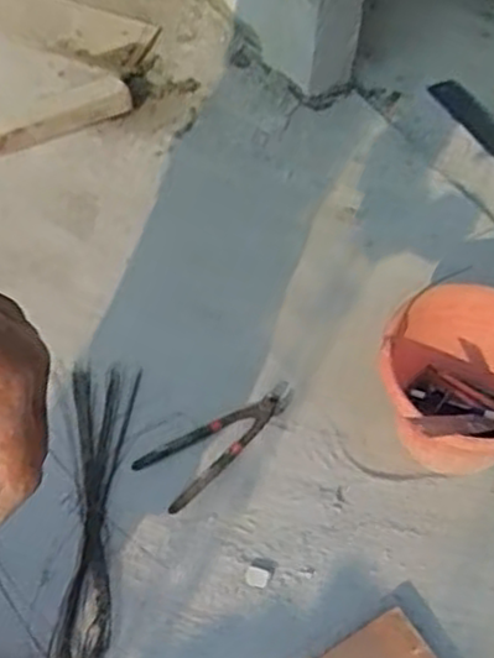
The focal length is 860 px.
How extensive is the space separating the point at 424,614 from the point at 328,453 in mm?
259

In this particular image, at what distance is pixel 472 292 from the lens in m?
1.142

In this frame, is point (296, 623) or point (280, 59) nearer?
point (296, 623)

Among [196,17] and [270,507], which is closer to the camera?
[270,507]

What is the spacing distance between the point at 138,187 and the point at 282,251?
0.954 ft

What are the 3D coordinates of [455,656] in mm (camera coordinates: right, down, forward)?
(252, 396, 990)

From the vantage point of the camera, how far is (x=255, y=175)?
5.117ft

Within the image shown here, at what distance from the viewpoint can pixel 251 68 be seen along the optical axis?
1.733 meters

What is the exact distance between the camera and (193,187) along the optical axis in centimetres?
155.8

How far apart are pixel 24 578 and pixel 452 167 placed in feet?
3.285

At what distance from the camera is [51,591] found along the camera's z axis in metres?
1.053

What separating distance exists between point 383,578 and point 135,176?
2.804 ft

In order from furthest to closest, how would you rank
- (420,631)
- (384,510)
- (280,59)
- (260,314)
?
(280,59), (260,314), (384,510), (420,631)

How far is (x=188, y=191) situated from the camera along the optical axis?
61.23 inches

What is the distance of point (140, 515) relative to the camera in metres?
1.115

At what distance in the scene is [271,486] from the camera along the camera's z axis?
1.143 metres

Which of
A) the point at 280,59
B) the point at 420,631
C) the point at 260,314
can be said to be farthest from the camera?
the point at 280,59

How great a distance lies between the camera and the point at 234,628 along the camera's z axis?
101.7cm

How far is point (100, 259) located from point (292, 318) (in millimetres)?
328

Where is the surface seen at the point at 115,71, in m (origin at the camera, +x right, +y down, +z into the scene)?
(-0.236, -0.464, 1.712)

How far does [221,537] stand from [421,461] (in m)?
0.289

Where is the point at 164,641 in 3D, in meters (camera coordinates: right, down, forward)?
(-0.101, 0.376, 1.010)

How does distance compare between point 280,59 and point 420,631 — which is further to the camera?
point 280,59
